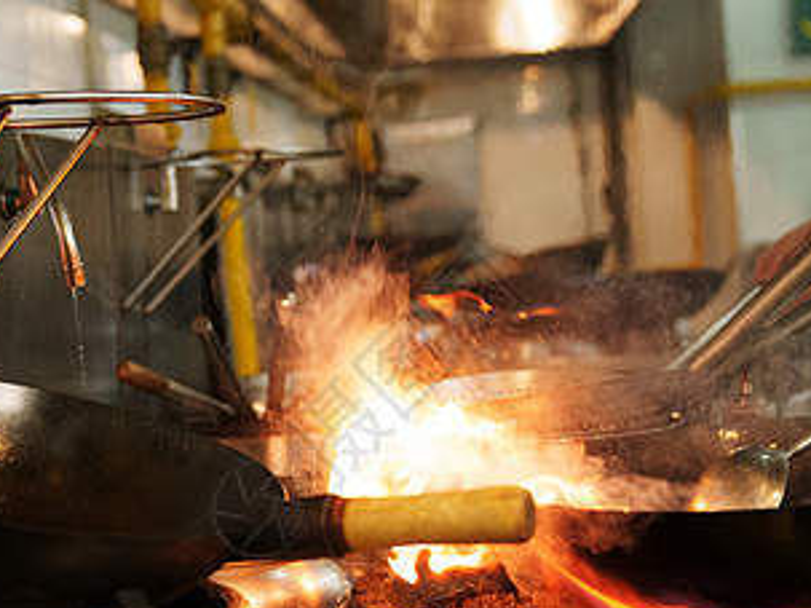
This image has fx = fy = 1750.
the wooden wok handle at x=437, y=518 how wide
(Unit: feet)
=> Around 0.1 feet across.
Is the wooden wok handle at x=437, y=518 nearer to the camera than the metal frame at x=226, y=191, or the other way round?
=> Going with the wooden wok handle.
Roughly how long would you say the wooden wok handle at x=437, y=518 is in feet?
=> About 0.4 feet.
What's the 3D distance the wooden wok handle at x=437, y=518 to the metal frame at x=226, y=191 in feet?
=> Looks like 3.8 feet.
